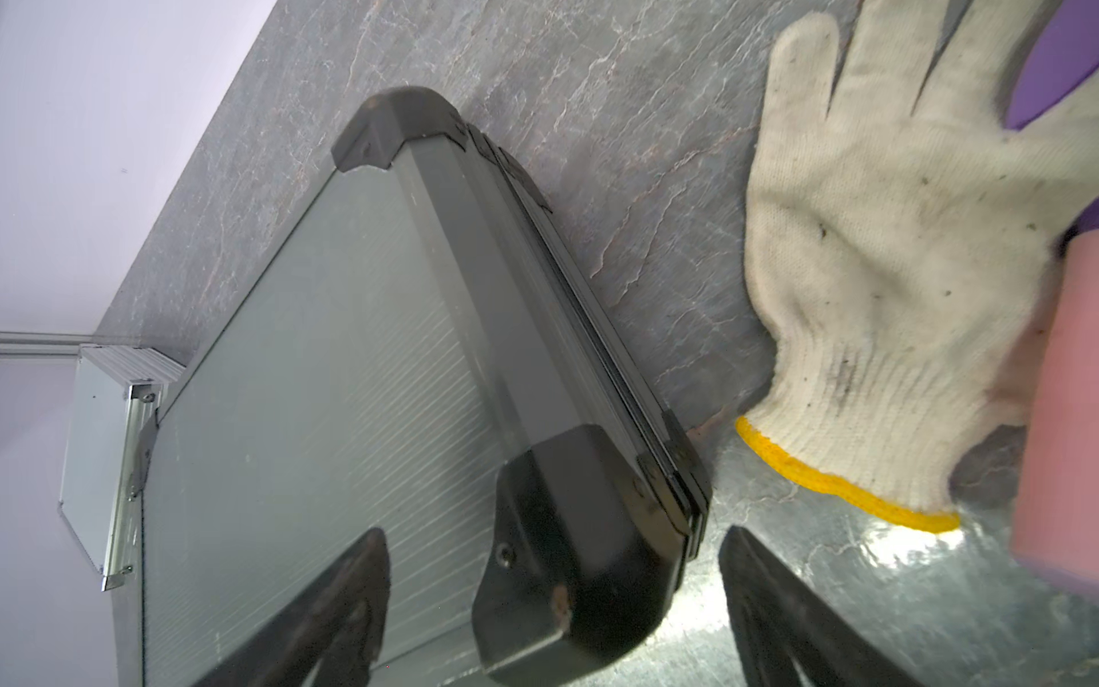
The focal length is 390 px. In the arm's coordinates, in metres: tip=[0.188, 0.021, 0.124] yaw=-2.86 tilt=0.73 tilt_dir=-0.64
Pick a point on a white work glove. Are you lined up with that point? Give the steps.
White work glove: pixel (892, 268)
Where the gripper would land if lowered vertically: (554, 554)
Offset right in the image ≈ 0.093 m
Offset up in the image ≈ 0.080 m
Image right, in the arm's axes = (cos(yaw), sin(yaw)) = (cos(-2.86), sin(-2.86)) = (-0.961, -0.278)
Image up, in the arm's axes = (-sin(yaw), cos(yaw)) = (0.278, -0.961)
Move = offset right * image right + offset up * image up = 0.093 * (-0.961, -0.278) + 0.080 * (0.278, -0.961) = (-0.067, -0.103) m
New position = tip + move = (0.188, 0.021) + (-0.067, -0.103) = (0.121, -0.082) m
Length of the move = sqrt((-0.067)^2 + (-0.103)^2) = 0.123 m
Lined up (within 0.02 m)? 0.123 >= 0.02, so no
